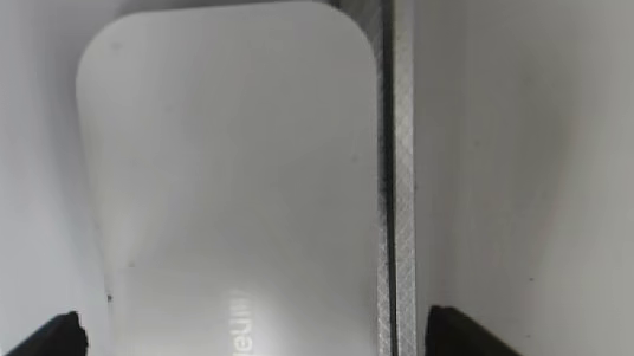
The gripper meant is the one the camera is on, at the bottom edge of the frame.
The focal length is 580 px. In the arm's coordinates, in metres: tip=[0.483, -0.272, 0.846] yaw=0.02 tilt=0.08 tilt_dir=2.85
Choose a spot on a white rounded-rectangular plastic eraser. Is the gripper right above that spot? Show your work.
White rounded-rectangular plastic eraser: pixel (233, 261)
Going straight down, the gripper lands at: (257, 298)
Error right in the picture ≈ -0.006 m
Error up in the picture ≈ 0.009 m
Picture right, in the arm's axes = (cos(yaw), sin(yaw)) = (cos(0.02), sin(0.02)) = (1.000, 0.020)
Picture up, in the arm's axes = (-sin(yaw), cos(yaw)) = (-0.020, 1.000)
Move = error right * picture right + error up * picture up = -0.006 * (1.000, 0.020) + 0.009 * (-0.020, 1.000) = (-0.006, 0.009) m
Target = tip + move = (0.483, -0.272) + (-0.006, 0.009) = (0.477, -0.263) m
Length of the move = sqrt((-0.006)^2 + 0.009^2) = 0.011 m
Lined up (within 0.02 m)? 0.011 < 0.02, so yes
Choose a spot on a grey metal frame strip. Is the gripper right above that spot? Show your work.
Grey metal frame strip: pixel (388, 202)
Going straight down, the gripper lands at: (257, 298)
Error right in the picture ≈ 0.034 m
Error up in the picture ≈ 0.014 m
Picture right, in the arm's axes = (cos(yaw), sin(yaw)) = (cos(0.02), sin(0.02)) = (1.000, 0.020)
Picture up, in the arm's axes = (-sin(yaw), cos(yaw)) = (-0.020, 1.000)
Move = error right * picture right + error up * picture up = 0.034 * (1.000, 0.020) + 0.014 * (-0.020, 1.000) = (0.034, 0.015) m
Target = tip + move = (0.483, -0.272) + (0.034, 0.015) = (0.517, -0.257) m
Length of the move = sqrt(0.034^2 + 0.015^2) = 0.037 m
Lined up (within 0.02 m)? 0.037 >= 0.02, so no
